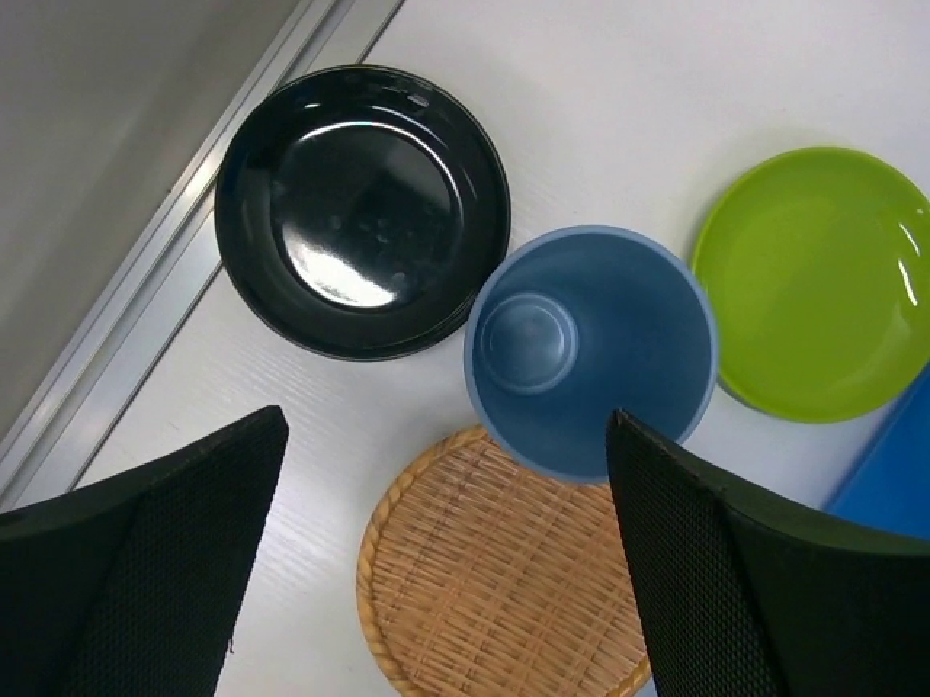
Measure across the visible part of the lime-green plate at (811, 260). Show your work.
Real size ≈ 14.8 cm
Edges: (810, 148), (810, 421)
Size in pixels = 421 − 148 = 273 px
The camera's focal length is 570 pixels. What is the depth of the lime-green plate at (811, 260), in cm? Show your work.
Distance = focal length × real size / size in pixels = 570 × 14.8 / 273 = 30.9 cm
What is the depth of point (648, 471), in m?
0.113
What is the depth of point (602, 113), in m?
0.311
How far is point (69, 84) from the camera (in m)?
0.231
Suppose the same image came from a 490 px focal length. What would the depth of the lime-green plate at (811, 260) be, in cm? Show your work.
Distance = focal length × real size / size in pixels = 490 × 14.8 / 273 = 26.6 cm
